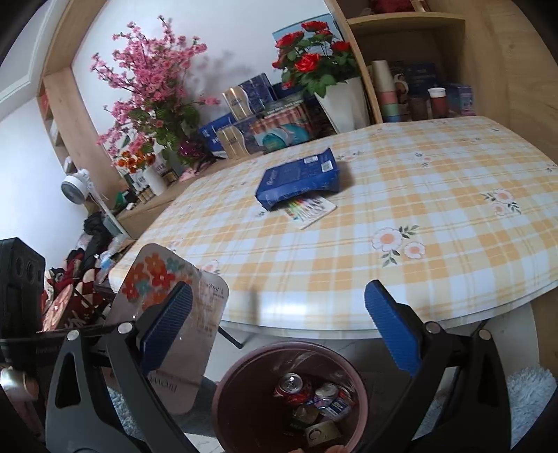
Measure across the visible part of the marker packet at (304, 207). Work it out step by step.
Physical size ≈ 6.8 cm
Endpoints: (288, 218), (322, 197)
Size in the image = √((322 − 288)² + (218 − 197)²) = 40 px
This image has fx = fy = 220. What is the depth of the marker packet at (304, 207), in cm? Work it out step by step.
Distance = focal length × physical size ÷ size in the image = 220 × 6.8 ÷ 40 = 37.4 cm
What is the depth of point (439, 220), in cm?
21.6
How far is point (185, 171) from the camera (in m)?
1.307
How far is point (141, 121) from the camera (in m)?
0.912
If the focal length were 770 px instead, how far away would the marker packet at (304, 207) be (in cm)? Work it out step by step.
Distance = focal length × physical size ÷ size in the image = 770 × 6.8 ÷ 40 = 130.9 cm
